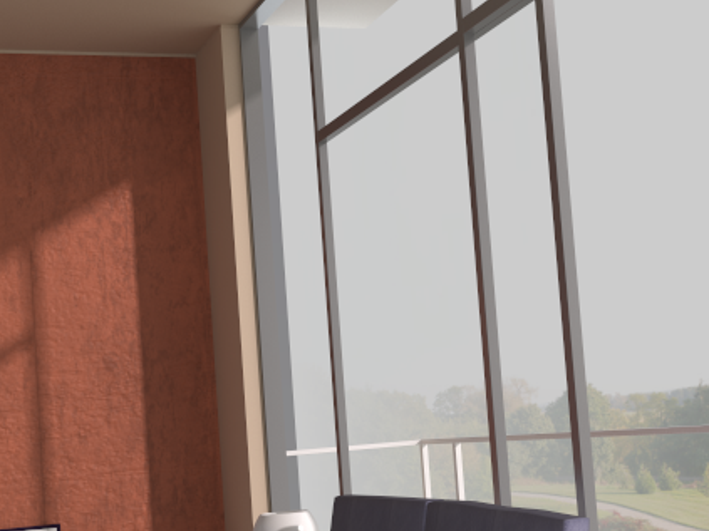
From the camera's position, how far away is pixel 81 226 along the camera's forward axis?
7.54 meters

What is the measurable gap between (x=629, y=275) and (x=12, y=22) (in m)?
17.5

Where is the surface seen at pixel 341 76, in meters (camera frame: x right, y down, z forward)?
(-0.21, -3.23, 25.55)

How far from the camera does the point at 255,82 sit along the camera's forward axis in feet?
23.9

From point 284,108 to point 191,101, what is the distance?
18.2 meters

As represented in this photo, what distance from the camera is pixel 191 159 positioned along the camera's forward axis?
25.4ft

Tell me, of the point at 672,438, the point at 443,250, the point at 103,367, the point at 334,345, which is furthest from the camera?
the point at 443,250

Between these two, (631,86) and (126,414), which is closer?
(126,414)

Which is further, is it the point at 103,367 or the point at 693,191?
the point at 693,191

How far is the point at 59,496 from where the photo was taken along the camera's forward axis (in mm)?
7342

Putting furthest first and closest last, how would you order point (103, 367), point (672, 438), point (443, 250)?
1. point (443, 250)
2. point (672, 438)
3. point (103, 367)

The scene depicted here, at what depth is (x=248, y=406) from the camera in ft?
23.3

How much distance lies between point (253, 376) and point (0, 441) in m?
1.27

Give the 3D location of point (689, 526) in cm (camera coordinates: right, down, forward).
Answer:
(523, 409, 2280)

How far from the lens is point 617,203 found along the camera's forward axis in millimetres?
23621

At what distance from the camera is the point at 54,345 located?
24.4ft

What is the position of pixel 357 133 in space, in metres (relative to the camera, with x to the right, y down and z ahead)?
(0.07, -2.24, 25.35)

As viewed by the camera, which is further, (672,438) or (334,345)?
(672,438)

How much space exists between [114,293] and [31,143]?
846 mm

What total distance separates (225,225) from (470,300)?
1727 cm

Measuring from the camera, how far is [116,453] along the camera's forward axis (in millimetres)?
7454

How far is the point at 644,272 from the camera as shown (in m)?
23.4

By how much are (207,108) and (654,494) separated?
1694 cm
